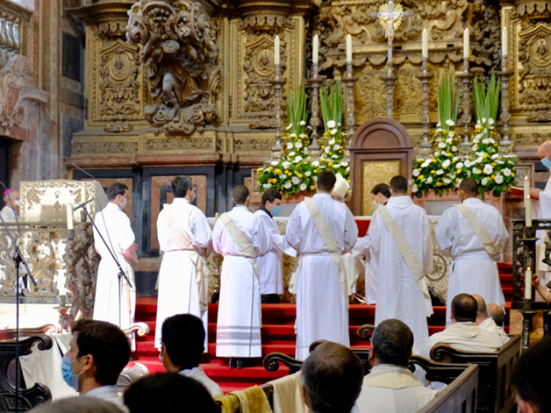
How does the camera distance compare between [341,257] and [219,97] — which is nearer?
[341,257]

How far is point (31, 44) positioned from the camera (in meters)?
12.4

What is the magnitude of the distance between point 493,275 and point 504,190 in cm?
244

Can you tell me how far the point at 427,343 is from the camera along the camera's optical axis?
18.0ft

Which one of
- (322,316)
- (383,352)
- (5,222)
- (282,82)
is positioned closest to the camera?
(383,352)

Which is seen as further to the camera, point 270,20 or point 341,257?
point 270,20

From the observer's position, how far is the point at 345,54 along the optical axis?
12732 millimetres

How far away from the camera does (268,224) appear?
8797 millimetres

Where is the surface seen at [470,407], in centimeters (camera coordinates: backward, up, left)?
(-443, -108, -105)

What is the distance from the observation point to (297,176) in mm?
10668

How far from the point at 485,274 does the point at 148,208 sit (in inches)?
246

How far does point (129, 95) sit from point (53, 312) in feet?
17.3

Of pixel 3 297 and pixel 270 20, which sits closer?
pixel 3 297

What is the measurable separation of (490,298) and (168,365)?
4827mm

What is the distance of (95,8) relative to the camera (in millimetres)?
13030

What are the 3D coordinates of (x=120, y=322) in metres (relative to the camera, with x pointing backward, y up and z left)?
(-8.49, -1.20, 1.61)

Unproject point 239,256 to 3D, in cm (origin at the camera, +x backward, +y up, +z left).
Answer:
(-832, -51, 36)

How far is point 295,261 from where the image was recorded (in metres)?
9.65

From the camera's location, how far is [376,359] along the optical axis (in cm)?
419

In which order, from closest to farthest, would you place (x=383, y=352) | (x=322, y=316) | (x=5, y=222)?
1. (x=383, y=352)
2. (x=322, y=316)
3. (x=5, y=222)

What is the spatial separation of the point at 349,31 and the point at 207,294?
587cm

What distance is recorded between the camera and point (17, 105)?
11972 millimetres

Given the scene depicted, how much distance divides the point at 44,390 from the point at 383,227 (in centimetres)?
393
